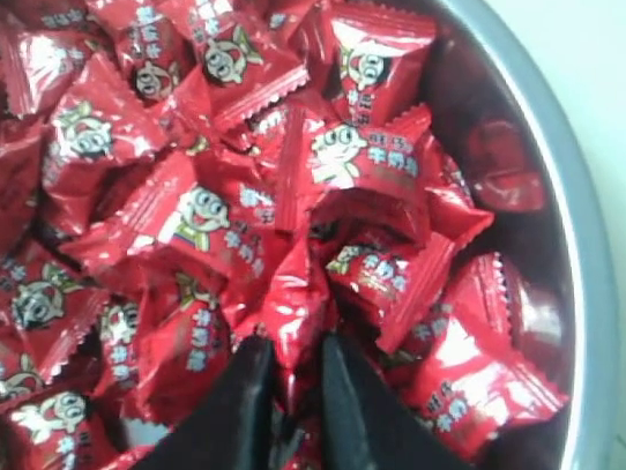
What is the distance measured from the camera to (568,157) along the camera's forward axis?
0.409 feet

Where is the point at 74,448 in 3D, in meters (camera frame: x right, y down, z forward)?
(-0.057, 0.051, 0.136)

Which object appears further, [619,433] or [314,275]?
[619,433]

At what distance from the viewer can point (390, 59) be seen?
147 millimetres

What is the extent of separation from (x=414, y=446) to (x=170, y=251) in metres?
0.073

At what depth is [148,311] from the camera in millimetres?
135

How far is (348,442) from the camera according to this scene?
8.4cm

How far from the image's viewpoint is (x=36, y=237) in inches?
5.86

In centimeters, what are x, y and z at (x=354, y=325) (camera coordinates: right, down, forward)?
(1.0, 2.2, 13.8)

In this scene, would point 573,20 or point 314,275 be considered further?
point 573,20

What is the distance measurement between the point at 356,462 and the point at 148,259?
7.6cm

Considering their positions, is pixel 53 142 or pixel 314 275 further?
pixel 53 142

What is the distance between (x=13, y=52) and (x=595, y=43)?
17.1cm

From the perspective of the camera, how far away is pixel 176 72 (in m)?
0.166

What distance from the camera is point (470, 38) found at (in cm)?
13.6

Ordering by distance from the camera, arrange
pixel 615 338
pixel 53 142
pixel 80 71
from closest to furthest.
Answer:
pixel 615 338
pixel 53 142
pixel 80 71

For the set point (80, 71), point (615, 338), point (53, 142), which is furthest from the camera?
point (80, 71)

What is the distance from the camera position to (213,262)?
0.127m

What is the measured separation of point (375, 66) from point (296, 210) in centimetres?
4.8

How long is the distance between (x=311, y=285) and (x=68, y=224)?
0.233 ft

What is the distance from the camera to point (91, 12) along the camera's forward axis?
166mm

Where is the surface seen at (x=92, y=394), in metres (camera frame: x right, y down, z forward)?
(-0.057, 0.041, 0.147)
